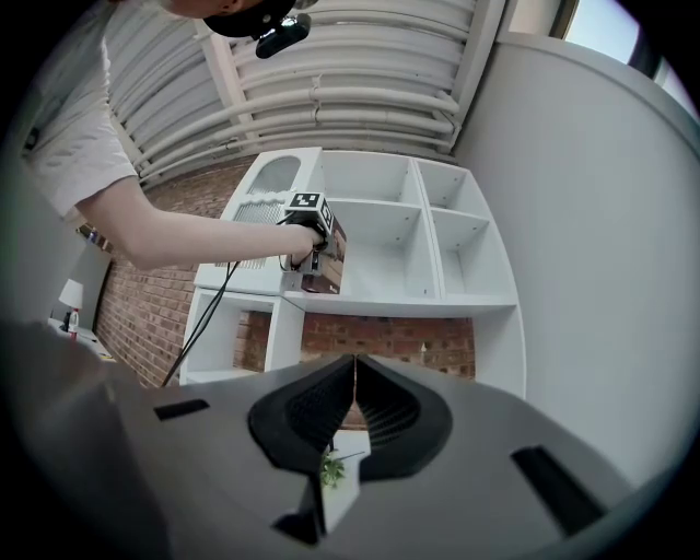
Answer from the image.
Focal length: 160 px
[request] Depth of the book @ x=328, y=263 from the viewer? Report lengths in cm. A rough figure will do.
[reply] Estimated at 44 cm.
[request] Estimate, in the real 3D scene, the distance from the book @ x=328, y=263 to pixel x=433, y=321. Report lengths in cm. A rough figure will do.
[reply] I get 52 cm.
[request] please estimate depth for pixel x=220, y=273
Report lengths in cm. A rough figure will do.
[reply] Pixel x=220, y=273 sits about 38 cm away.
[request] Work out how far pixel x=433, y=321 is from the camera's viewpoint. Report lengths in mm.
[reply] About 661 mm from the camera.
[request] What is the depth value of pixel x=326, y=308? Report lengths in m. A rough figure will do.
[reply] I'd say 0.52 m.
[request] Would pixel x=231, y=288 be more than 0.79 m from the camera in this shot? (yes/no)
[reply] No
